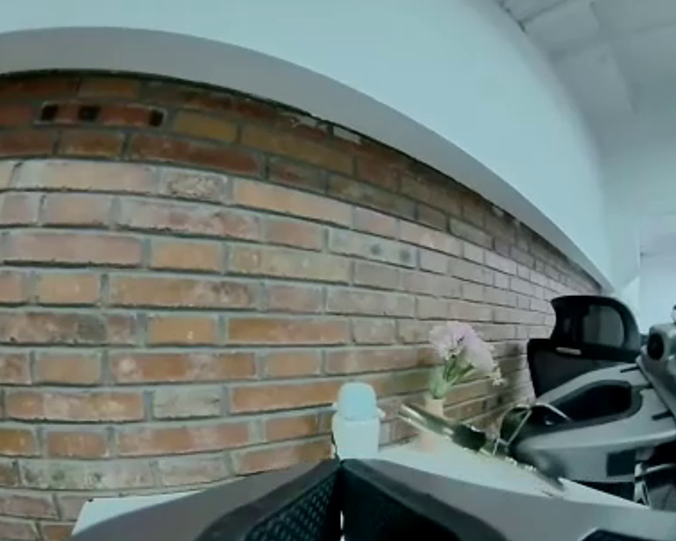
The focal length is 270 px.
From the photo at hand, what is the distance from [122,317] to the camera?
1.080 ft

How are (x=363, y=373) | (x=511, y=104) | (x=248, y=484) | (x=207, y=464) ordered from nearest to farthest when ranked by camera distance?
(x=248, y=484) < (x=207, y=464) < (x=363, y=373) < (x=511, y=104)

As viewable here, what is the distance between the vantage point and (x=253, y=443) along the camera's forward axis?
38.6cm

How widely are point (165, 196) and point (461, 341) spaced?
592 mm

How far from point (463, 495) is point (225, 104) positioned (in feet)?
1.946

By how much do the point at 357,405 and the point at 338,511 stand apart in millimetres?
351

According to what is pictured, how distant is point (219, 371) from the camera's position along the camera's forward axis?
0.384 m

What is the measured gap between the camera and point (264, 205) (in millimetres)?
467

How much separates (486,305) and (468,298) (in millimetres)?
102

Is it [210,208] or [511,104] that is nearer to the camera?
[210,208]

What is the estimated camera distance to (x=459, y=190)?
763mm

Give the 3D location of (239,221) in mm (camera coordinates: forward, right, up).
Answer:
(442, -162, 85)

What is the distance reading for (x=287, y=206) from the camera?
48.9 cm

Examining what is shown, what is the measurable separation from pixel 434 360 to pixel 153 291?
617 mm

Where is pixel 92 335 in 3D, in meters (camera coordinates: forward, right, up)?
(0.302, -0.354, -0.077)

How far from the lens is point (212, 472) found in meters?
0.342

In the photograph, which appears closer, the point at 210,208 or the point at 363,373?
the point at 210,208

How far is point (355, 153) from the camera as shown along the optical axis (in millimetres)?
584

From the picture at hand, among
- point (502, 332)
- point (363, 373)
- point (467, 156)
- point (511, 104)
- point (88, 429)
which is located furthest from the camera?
point (502, 332)

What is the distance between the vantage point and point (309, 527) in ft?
0.195

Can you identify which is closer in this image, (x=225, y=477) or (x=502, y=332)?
(x=225, y=477)

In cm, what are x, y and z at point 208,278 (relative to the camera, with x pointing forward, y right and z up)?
(40.3, -20.1, -0.7)

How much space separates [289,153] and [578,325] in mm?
879
